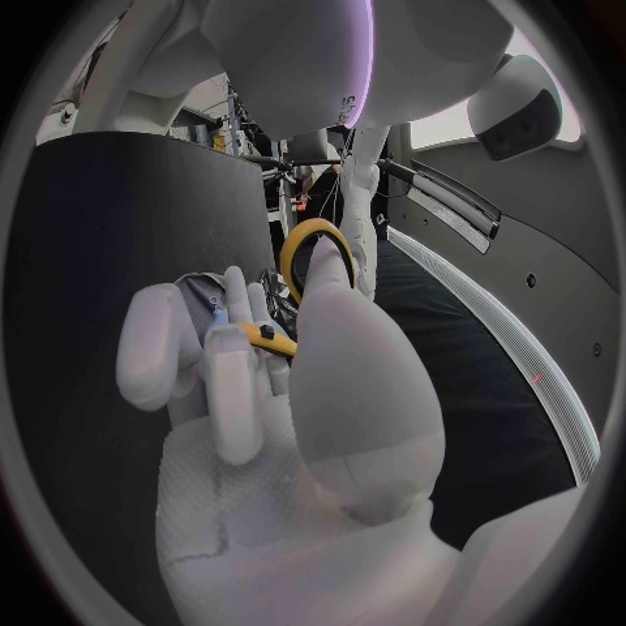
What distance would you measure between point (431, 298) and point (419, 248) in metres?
0.77

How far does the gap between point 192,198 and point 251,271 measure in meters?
0.30

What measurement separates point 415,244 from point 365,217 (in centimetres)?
213.7

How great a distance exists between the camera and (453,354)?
978 millimetres

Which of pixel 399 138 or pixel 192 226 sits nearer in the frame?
pixel 192 226

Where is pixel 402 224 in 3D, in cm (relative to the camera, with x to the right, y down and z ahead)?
(141.9, -106.3, 230.8)

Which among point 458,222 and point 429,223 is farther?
point 429,223

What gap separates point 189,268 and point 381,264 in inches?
87.60

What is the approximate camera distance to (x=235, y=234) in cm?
45.2

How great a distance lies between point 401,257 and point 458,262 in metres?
0.94

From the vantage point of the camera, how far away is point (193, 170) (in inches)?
10.48

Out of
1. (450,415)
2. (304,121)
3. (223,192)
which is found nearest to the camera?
(304,121)

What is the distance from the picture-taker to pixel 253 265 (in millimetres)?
589

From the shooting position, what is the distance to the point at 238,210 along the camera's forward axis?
1.525ft

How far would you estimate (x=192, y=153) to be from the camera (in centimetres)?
25.4

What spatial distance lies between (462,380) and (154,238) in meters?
1.42

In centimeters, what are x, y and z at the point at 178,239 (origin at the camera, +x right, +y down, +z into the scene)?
(-22.5, -10.1, 24.4)

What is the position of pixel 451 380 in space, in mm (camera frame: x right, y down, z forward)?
(890, 336, 844)

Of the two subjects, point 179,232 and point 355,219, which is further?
point 355,219

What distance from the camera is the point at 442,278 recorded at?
1.60m

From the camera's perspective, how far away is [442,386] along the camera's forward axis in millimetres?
831

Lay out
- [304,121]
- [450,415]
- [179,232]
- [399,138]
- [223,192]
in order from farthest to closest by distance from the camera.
[399,138], [450,415], [223,192], [179,232], [304,121]

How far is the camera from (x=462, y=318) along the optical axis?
1207 millimetres
